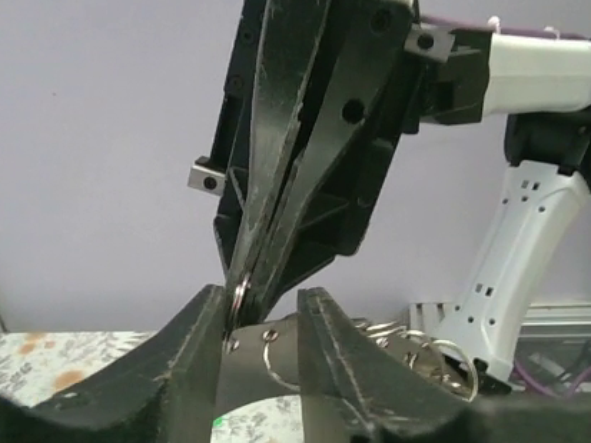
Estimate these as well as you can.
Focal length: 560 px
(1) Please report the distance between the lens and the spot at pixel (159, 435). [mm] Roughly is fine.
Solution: About 64mm.
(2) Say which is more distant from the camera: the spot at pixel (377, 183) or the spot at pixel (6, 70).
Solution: The spot at pixel (6, 70) is further.
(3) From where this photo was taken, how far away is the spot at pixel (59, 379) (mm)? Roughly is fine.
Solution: About 788mm from the camera.
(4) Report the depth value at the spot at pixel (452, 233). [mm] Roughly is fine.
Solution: Roughly 802mm.
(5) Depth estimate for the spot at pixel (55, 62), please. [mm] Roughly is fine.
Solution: 769mm.
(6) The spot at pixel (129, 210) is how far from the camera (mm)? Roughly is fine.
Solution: I'd estimate 853mm.
